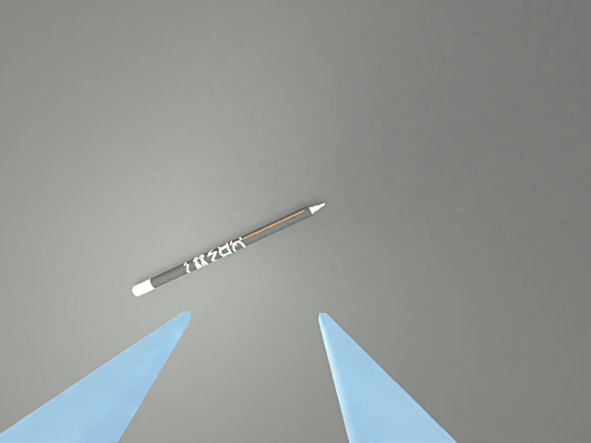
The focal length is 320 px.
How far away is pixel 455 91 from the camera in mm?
218

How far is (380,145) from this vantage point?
22.0 centimetres

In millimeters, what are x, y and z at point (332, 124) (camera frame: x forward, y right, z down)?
(216, 25, -66)

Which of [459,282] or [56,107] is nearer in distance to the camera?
[56,107]

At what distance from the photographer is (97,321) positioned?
0.746ft

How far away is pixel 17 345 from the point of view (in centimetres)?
22.6

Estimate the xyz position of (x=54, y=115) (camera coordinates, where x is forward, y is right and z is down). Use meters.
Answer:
(0.204, -0.162, -0.072)

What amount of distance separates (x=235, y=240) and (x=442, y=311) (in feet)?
0.531

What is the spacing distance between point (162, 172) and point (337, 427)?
0.236 metres

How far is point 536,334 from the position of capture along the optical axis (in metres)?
0.249

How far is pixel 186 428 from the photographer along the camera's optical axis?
9.64 inches

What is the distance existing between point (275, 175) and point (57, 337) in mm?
203

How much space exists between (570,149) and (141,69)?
0.966ft

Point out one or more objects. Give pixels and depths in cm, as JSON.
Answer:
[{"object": "pen", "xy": [226, 249], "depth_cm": 21.7}]

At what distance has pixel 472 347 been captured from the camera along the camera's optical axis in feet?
0.813

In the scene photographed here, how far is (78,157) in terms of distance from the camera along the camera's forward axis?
209 millimetres
